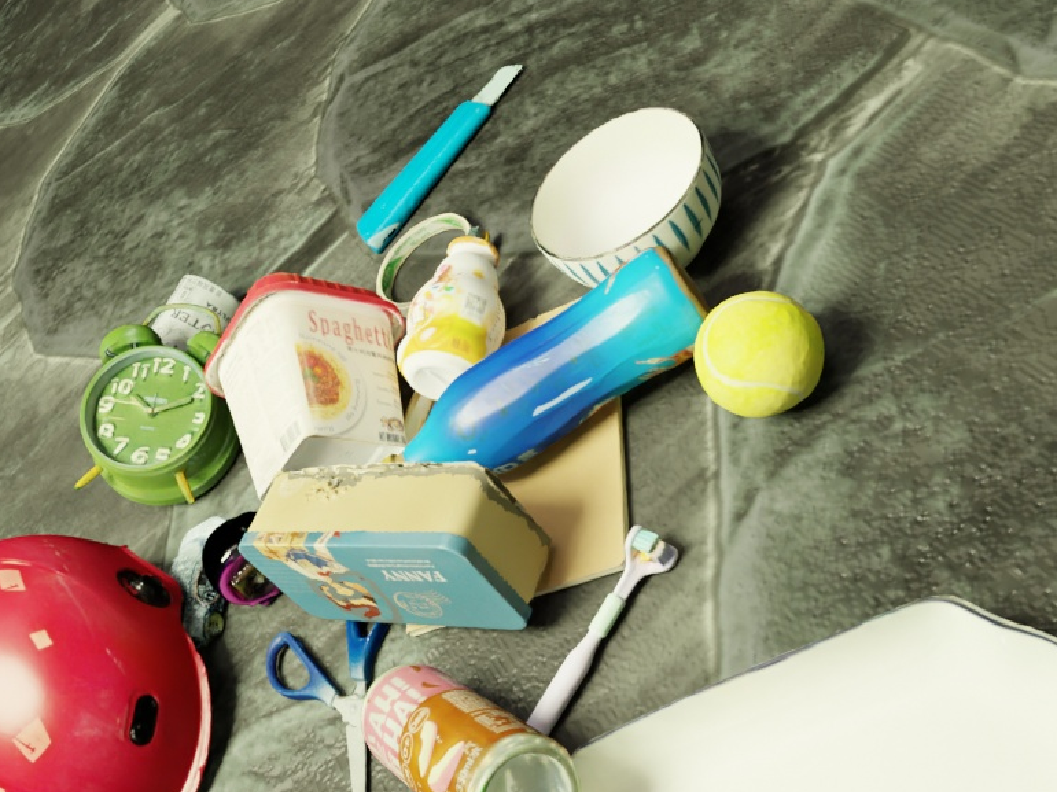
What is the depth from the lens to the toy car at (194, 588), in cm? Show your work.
Opposite edges: (202, 520), (201, 646)
True size across the view: about 8.7 cm
Apparent size = sqrt((202 - 201)^2 + (646 - 520)^2) = 126 px
Focal length: about 1260 px
Depth = focal length * true size / apparent size = 1260 * 8.7 / 126 = 87.0 cm
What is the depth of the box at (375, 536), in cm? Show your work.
Opposite edges: (241, 540), (549, 558)
True size across the view: about 17.4 cm
Apparent size = sqrt((549 - 241)^2 + (558 - 540)^2) = 309 px
Depth = focal length * true size / apparent size = 1260 * 17.4 / 309 = 71.0 cm
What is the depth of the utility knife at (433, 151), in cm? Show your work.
Opposite edges: (510, 64), (366, 245)
True size across the view: about 18.1 cm
Apparent size = sqrt((510 - 366)^2 + (245 - 64)^2) = 231 px
Depth = focal length * true size / apparent size = 1260 * 18.1 / 231 = 98.7 cm
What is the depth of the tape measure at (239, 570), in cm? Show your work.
Opposite edges: (226, 519), (252, 606)
True size across the view: about 5.9 cm
Apparent size = sqrt((252 - 226)^2 + (606 - 519)^2) = 91 px
Depth = focal length * true size / apparent size = 1260 * 5.9 / 91 = 81.7 cm
